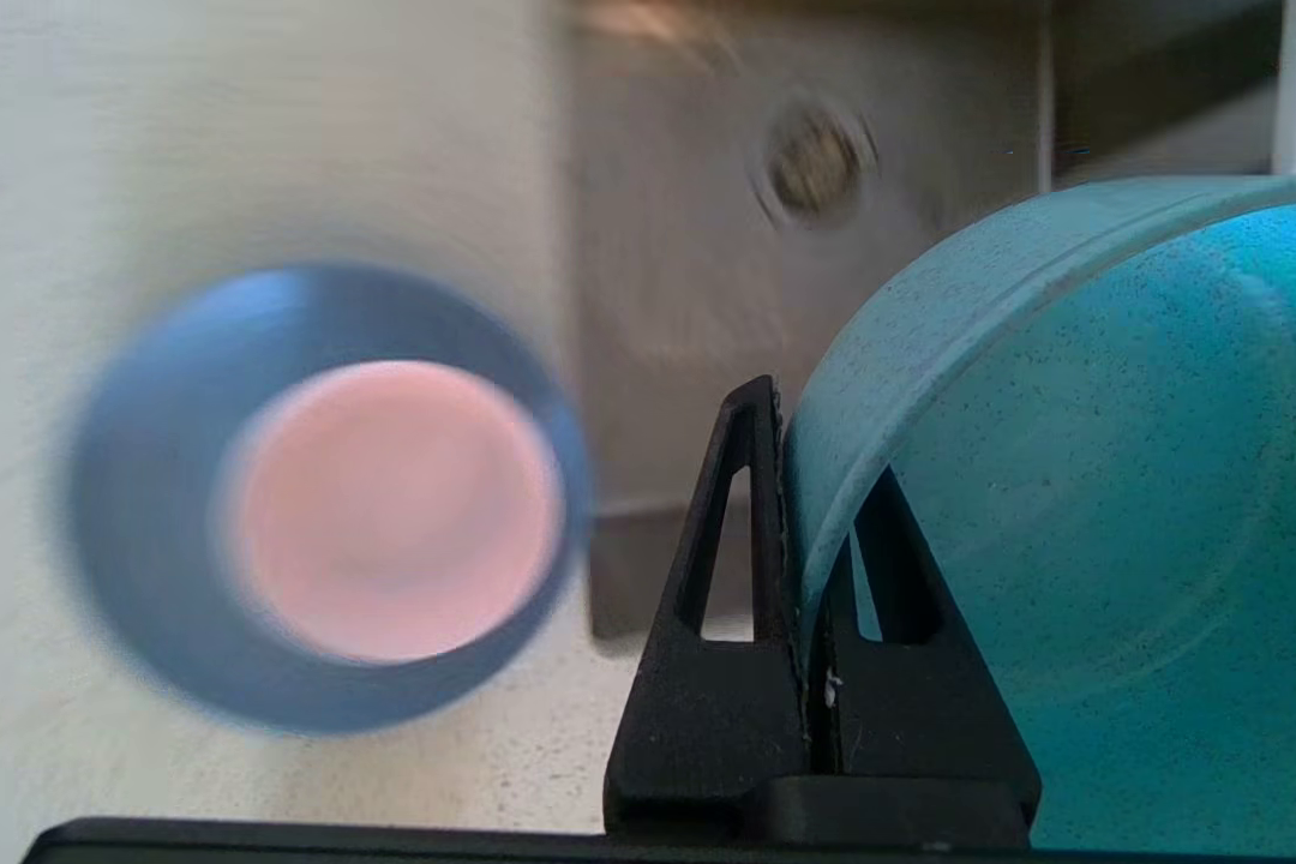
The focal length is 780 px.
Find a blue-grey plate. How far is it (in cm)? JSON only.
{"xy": [141, 505], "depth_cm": 31.1}
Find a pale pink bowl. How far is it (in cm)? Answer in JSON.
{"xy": [393, 509], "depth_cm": 33.3}
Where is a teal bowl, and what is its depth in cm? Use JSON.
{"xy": [1137, 541], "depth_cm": 16.9}
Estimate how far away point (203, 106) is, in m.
0.308
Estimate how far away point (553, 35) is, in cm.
35.7
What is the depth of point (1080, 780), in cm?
16.7
